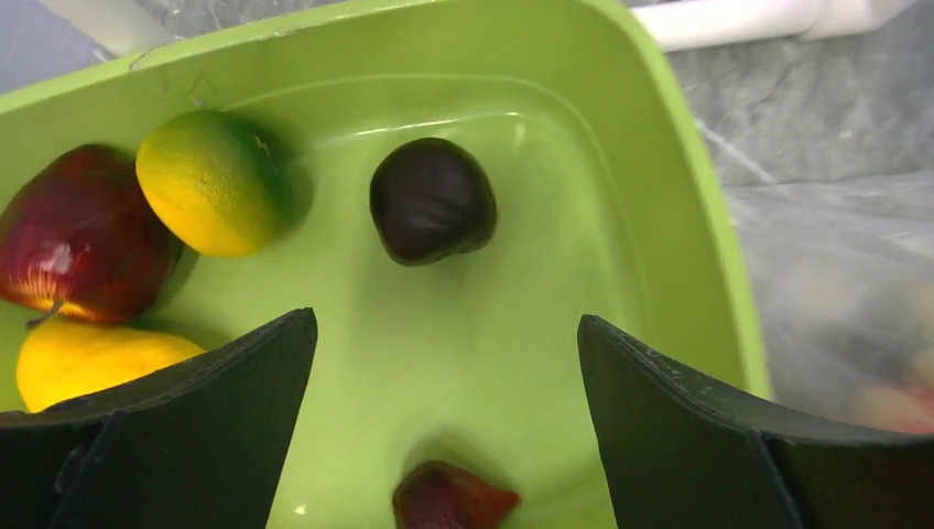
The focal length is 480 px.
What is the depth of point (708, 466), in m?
0.070
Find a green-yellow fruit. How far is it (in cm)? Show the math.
Position in the image: (209, 182)
Edge pixels: (171, 120), (258, 250)
Size in pixels = sqrt((258 - 171)^2 + (250 - 120)^2) = 156 px
True size ≈ 7.0 cm
Distance = focal length * true size / size in pixels = 480 * 7.0 / 156 = 21.5 cm
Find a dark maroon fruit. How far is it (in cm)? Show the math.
Position in the image: (432, 201)
Edge pixels: (371, 216), (489, 183)
Size in pixels = sqrt((489 - 371)^2 + (216 - 183)^2) = 123 px
True size ≈ 5.9 cm
Distance = focal length * true size / size in pixels = 480 * 5.9 / 123 = 23.0 cm
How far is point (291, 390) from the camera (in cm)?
13.0
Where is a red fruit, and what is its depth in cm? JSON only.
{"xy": [77, 237], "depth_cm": 21.7}
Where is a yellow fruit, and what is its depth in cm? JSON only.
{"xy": [88, 358], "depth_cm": 22.9}
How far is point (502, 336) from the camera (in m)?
0.266
